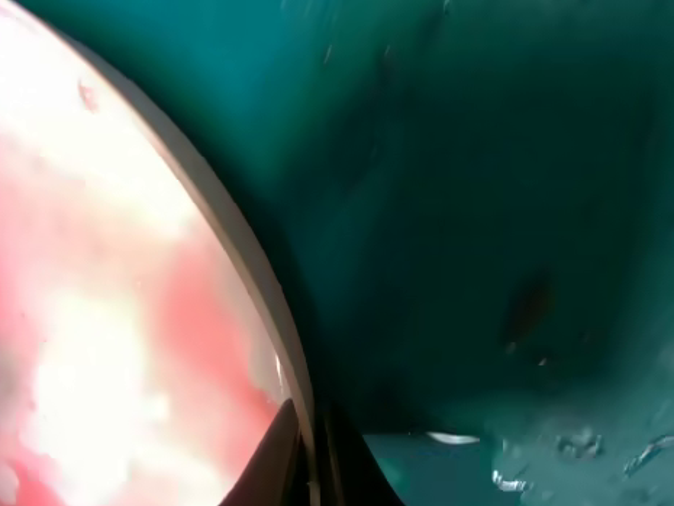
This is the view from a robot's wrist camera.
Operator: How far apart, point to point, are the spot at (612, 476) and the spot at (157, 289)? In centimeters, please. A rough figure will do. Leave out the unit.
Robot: 10
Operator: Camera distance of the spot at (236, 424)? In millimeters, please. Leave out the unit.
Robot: 105
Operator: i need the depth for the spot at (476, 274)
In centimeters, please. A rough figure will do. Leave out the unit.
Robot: 8
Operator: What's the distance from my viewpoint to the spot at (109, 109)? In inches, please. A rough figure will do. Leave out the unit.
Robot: 4
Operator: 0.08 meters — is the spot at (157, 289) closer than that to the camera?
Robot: Nope
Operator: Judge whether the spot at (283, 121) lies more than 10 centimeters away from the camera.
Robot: Nope
